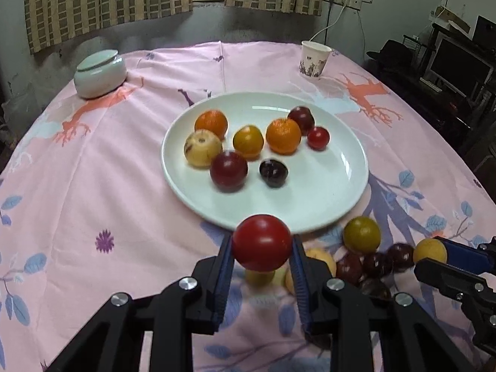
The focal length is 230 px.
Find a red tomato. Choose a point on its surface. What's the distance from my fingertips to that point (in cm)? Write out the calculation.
Where the fingertips would meet: at (260, 241), depth ≈ 13.1 cm
Red tomato: at (262, 242), depth ≈ 10.3 cm
Ahead = object depth − fingertip depth = 10.3 − 13.1 = -2.8 cm
Right of the fingertips ≈ 0.1 cm
Down from the fingertips ≈ -0.7 cm
Total distance = √(ahead² + right² + down²) = √((-2.8)² + 0.1² + (-0.7)²) = 2.9 cm
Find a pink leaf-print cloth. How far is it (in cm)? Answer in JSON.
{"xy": [72, 183], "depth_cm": 23.8}
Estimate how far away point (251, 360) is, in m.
0.14
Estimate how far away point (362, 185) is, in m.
0.24
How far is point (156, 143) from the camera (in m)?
0.30
